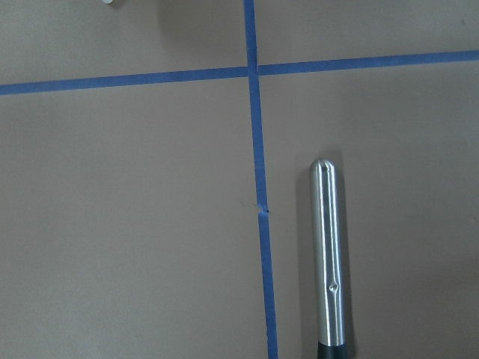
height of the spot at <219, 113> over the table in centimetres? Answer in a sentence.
Its height is 0.0cm.
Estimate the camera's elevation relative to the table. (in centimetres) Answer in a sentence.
It's 34.3cm up.
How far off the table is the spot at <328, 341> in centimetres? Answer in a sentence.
Its height is 1.8cm.
